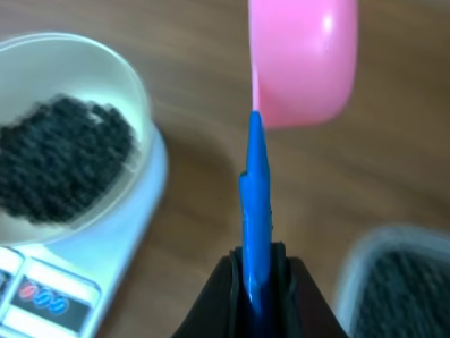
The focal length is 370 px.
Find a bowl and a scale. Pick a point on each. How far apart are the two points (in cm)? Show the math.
Bowl: at (39, 66), depth ~ 31.1 cm
Scale: at (32, 292), depth ~ 29.7 cm
Difference across the image ~ 18.7 cm
Depth difference = 31.1 - 29.7 = 1.4 cm
Straight-line distance = sqrt(difference across the image**2 + depth difference**2) = sqrt(18.7**2 + 1.4**2) = 18.8 cm
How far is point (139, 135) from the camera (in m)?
0.326
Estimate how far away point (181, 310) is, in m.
0.313
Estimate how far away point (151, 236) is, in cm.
33.6
